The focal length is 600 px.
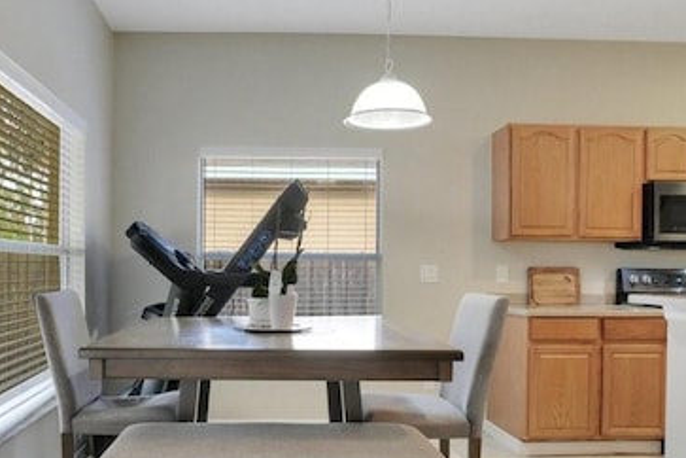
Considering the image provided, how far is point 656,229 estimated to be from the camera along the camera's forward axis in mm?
4045

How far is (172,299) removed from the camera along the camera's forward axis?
122 inches

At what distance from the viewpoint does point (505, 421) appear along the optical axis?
3860mm

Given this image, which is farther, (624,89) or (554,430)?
(624,89)

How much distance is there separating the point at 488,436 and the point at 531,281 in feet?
3.56

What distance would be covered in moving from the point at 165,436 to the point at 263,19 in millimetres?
2962

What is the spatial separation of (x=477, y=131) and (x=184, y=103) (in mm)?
2001

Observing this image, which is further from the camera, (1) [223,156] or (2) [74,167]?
(1) [223,156]

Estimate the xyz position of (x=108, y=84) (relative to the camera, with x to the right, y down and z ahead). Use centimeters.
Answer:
(-155, -94, 385)

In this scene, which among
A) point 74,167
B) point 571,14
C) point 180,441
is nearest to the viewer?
point 180,441

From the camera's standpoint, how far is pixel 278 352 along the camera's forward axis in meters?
1.63

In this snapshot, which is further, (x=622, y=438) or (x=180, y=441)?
(x=622, y=438)

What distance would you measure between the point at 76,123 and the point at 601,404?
344 cm

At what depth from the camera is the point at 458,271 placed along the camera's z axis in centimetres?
421

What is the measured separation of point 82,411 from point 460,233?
2822 millimetres

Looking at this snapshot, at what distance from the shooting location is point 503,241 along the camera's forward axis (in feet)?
13.9

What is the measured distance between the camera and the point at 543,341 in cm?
367

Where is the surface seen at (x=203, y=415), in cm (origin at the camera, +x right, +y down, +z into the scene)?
(-62, 82, 252)

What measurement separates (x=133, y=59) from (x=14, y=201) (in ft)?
6.06

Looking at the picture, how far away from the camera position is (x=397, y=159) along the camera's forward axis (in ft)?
13.8

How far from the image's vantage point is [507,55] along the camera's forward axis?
14.3 ft

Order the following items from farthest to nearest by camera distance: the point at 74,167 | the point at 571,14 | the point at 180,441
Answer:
1. the point at 571,14
2. the point at 74,167
3. the point at 180,441

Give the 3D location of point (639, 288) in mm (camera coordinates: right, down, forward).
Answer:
(1963, 419, 4277)
